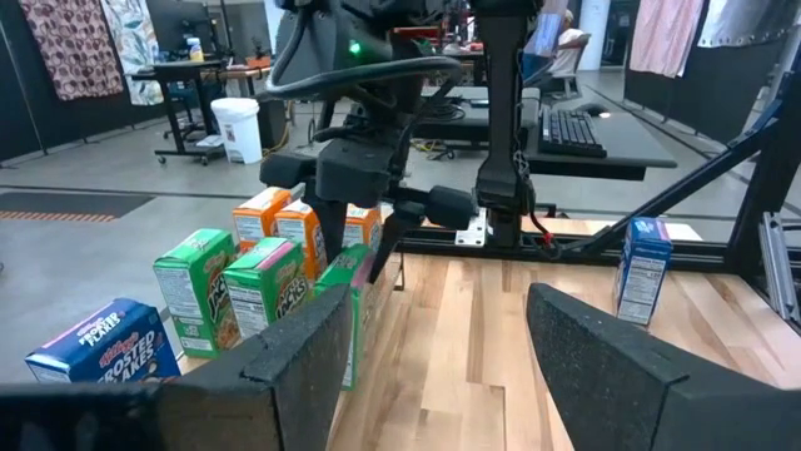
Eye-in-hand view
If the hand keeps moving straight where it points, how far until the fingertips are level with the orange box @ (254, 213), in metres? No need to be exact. 0.37 metres along the approach axis.
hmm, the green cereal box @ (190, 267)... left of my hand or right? It's left for the green cereal box @ (190, 267).
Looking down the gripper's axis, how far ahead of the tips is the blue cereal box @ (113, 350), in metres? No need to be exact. It's 0.15 metres.
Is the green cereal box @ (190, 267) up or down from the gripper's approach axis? It's down in the gripper's frame.
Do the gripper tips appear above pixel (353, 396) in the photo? Yes.
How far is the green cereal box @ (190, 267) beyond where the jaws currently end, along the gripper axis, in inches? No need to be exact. Approximately 10 inches.
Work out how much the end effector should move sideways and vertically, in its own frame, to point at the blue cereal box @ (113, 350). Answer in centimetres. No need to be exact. It's 22 centimetres to the left and 13 centimetres down.
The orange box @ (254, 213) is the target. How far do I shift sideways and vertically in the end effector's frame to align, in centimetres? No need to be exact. In gripper coordinates, pointing the fingers straight at the orange box @ (254, 213) calls for a shift of 19 centimetres to the left and 9 centimetres down.
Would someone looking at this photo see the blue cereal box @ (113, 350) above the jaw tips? No.
